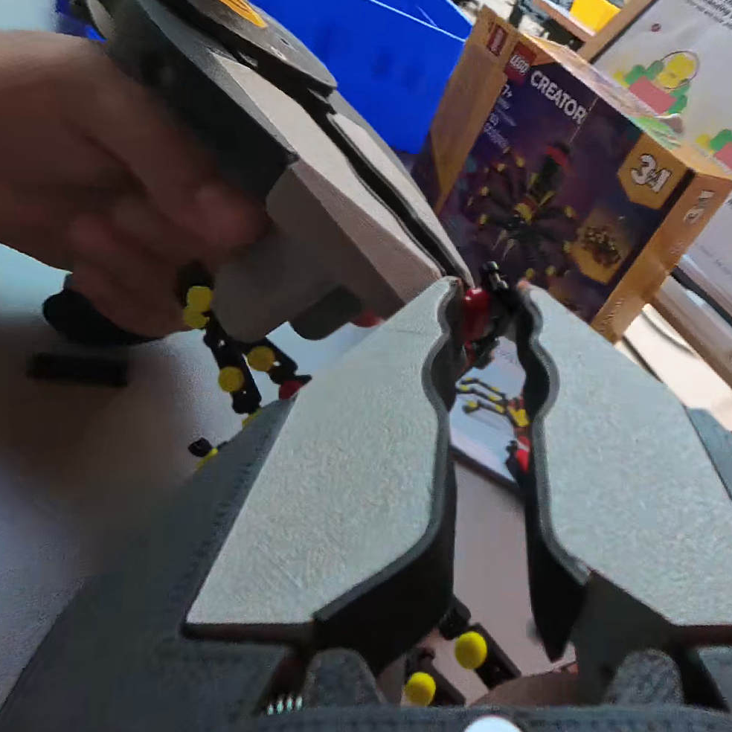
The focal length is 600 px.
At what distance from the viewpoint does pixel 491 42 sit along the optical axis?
0.361m

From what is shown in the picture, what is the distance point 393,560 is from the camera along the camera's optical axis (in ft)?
0.235

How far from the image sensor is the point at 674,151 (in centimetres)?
26.7

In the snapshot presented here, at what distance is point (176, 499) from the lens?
8.6 centimetres

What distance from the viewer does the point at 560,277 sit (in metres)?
0.331

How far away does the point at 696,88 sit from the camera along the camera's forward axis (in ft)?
1.176

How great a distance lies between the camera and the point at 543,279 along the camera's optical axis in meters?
0.343

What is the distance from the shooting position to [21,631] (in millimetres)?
177

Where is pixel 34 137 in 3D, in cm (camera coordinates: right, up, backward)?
(-9.2, 6.8, -19.8)

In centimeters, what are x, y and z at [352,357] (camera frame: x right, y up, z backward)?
(0.0, 0.2, -10.9)

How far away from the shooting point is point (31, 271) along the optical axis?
0.885 ft
